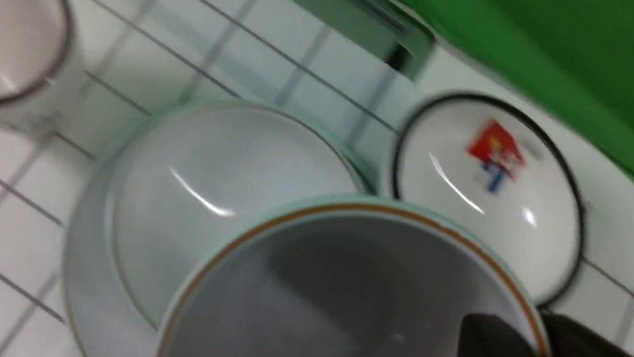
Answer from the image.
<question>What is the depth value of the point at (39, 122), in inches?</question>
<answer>11.8 inches</answer>
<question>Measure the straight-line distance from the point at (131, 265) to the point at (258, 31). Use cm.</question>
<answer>15.0 centimeters</answer>
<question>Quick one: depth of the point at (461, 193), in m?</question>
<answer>0.313 meters</answer>
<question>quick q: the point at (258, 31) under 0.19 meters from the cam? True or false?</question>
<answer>False</answer>
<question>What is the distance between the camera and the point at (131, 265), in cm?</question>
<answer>28.4 centimeters</answer>
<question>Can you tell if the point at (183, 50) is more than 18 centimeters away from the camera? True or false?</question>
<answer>True</answer>
